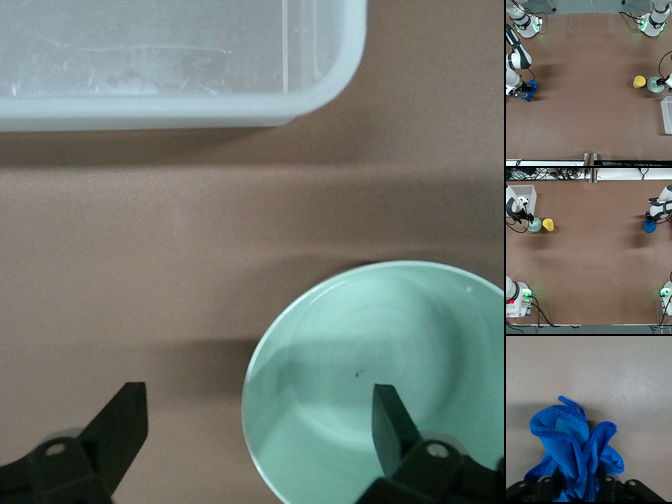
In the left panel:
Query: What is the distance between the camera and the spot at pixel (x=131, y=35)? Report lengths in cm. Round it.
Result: 17
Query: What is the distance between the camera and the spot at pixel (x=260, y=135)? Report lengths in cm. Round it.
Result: 18
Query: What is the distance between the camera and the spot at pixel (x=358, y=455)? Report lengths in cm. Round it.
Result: 19
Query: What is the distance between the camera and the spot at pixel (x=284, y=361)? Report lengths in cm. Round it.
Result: 19
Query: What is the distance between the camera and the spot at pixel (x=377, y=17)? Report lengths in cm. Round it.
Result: 16
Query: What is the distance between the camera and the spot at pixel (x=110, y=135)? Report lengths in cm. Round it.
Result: 18
